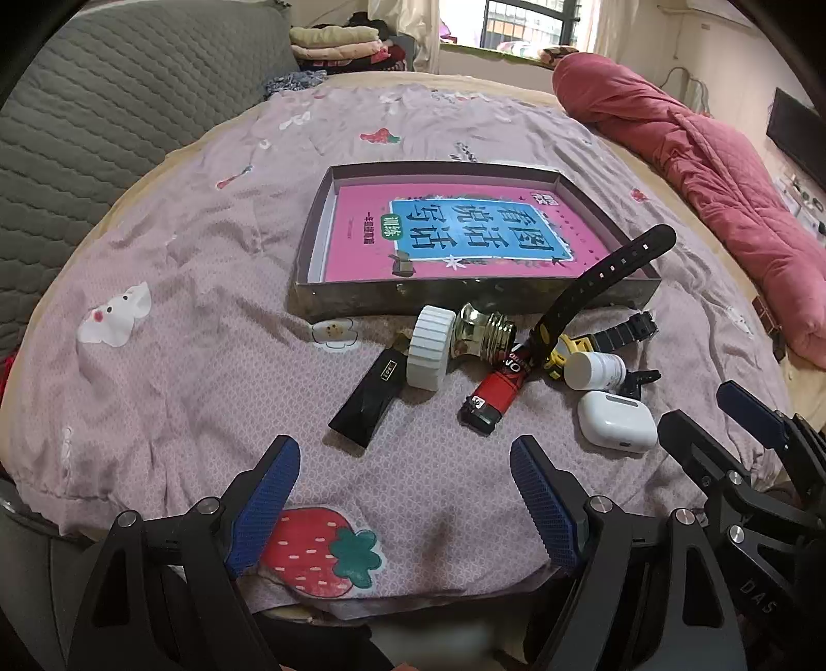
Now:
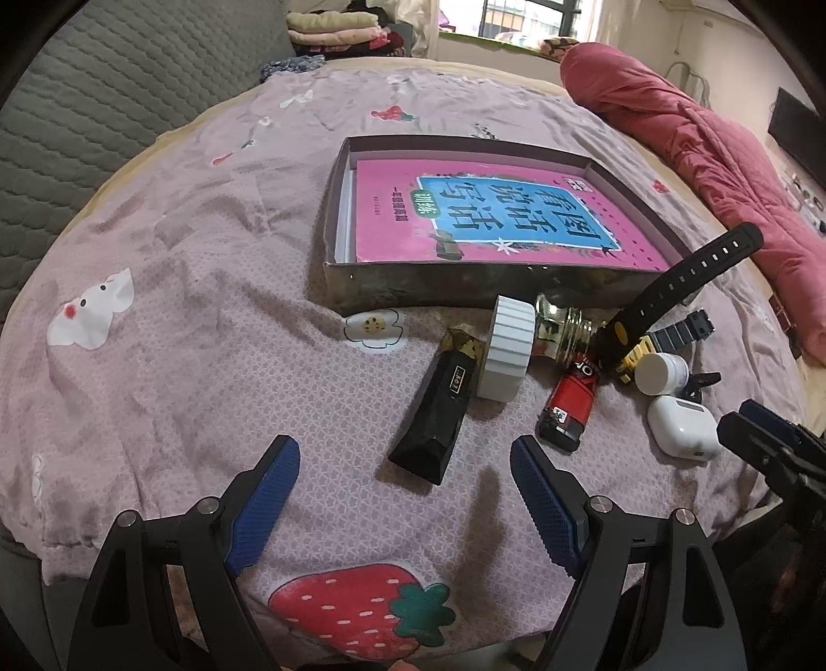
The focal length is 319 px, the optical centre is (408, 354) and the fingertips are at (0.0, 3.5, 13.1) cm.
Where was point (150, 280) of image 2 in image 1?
[164, 292]
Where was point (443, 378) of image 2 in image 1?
[376, 369]
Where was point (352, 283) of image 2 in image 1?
[315, 298]
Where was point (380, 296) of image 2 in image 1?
[339, 307]
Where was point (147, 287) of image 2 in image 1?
[162, 298]
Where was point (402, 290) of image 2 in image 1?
[356, 302]
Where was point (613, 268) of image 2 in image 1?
[558, 277]
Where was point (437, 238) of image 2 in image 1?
[395, 258]
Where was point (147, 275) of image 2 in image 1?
[162, 289]
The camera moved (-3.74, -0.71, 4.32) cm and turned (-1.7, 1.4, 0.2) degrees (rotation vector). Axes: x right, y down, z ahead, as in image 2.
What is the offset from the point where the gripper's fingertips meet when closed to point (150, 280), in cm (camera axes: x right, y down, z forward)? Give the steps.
Match in image 1: (164, 292)
Lens distortion: too large to triangulate
Depth ≈ 16.8 cm
Right of the camera ≈ -18.4 cm
Down from the camera ≈ -5.3 cm
Offset = (right, down, depth) - fingertips = (-18.4, -5.3, 16.8) - (0.0, 3.5, 13.1) = (-18.4, -8.8, 3.7) cm
Between the fingers? no
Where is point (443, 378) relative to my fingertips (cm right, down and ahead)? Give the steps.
Match in image 1: (376, 369)
Lens distortion: small
With the camera's turn undone = (376, 369) rotated by (1.7, -1.4, -0.2) degrees = (368, 360)
Shift in x = 368 - 443 = -75 px
Pixels from centre = 368 - 408 = -40 px
Depth = (focal length * move right - pixels from centre * move ahead) / shift = (319 * (-3.74) - (-40) * 4.32) / (-75) = (-1193.06 - (-172.8)) / (-75) = -1020.26 / (-75) = 13.6 cm
Right of the camera = (x - centre x) * depth / focal length = (443 - 408) * 13.6 / 319 = 1.5 cm
Down from the camera = (y - centre y) * depth / focal length = (378 - 354) * 13.6 / 319 = 1.0 cm
Offset = (right, down, depth) - fingertips = (1.5, 1.0, 13.6) - (0.0, 3.5, 13.1) = (1.5, -2.5, 0.5) cm
Between the fingers? no
